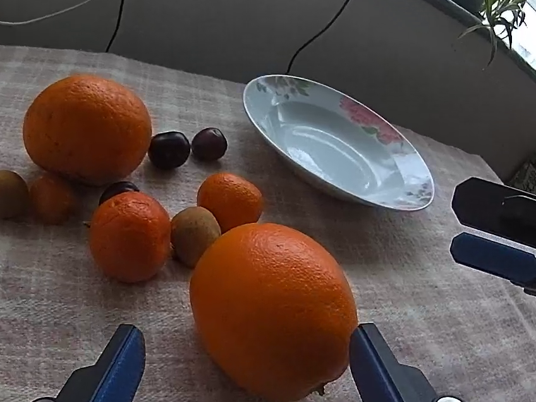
The real width of the big orange at (x=272, y=304) is roughly 6 cm.
The distance from the camera to the big orange at (x=272, y=304) is 13 cm.
Ranking the dark cherry at (x=209, y=145) and the white flowered plate at (x=332, y=139) by depth, the farther comes out as the white flowered plate.
